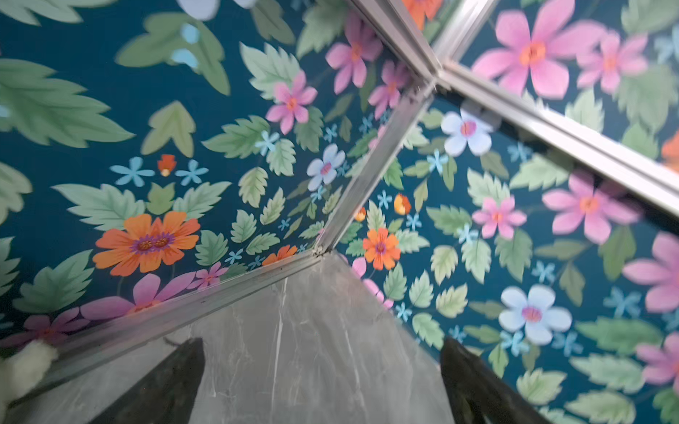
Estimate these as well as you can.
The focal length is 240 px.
**Question:** I want the one farther from the camera, the spot at pixel (453, 316) or the spot at pixel (216, 268).
**Answer:** spot at pixel (453, 316)

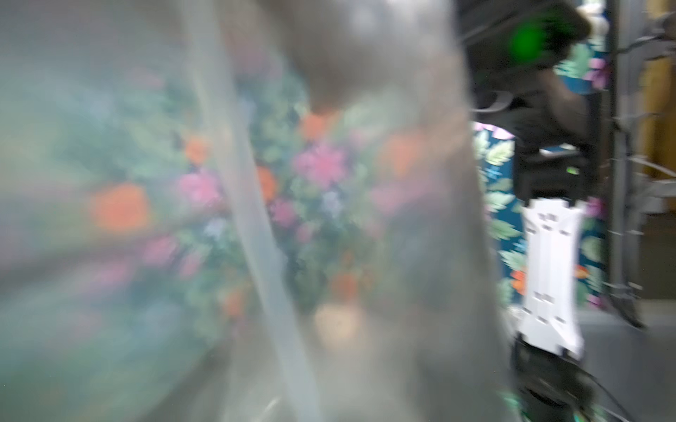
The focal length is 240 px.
**Question:** I want the one farther from the camera, the spot at pixel (571, 201) or the spot at pixel (495, 153).
**Answer:** spot at pixel (495, 153)

